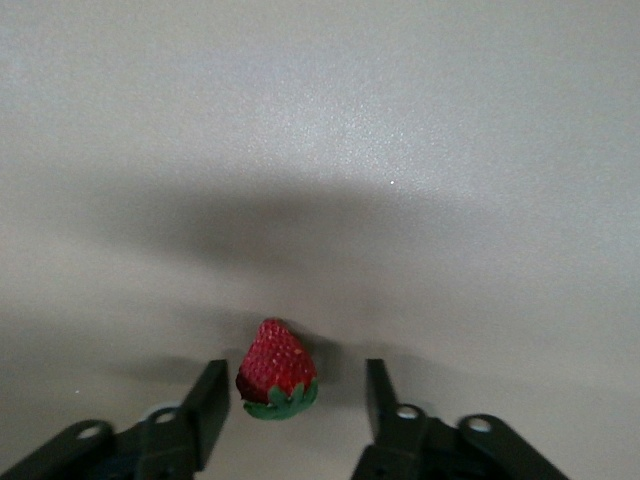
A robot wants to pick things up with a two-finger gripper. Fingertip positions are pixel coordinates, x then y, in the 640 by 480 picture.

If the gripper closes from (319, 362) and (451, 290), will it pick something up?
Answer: No

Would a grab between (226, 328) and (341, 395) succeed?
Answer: Yes

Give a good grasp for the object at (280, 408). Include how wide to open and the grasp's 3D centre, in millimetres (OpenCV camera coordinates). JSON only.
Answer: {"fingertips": [[217, 352], [344, 383]], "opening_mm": 54, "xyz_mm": [-17, 52, 158]}

